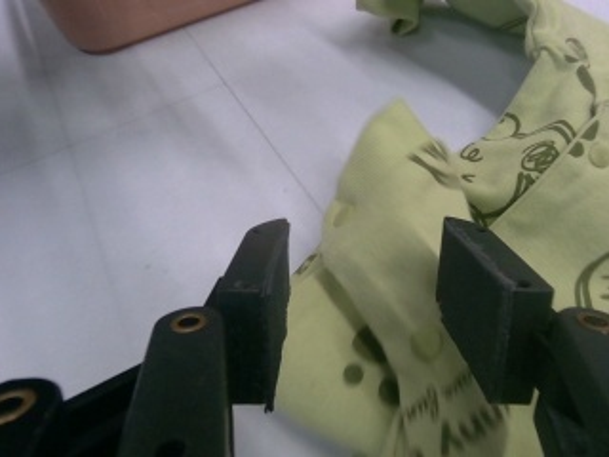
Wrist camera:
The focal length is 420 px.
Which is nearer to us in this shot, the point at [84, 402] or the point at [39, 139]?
The point at [84, 402]

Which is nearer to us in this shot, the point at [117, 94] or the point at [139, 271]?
The point at [139, 271]

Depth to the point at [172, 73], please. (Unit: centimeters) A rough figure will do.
26 centimetres

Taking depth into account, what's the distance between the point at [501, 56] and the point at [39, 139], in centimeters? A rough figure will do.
27 centimetres

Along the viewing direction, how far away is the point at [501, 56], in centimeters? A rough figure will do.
24 centimetres

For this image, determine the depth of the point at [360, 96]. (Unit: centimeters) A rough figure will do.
23 centimetres

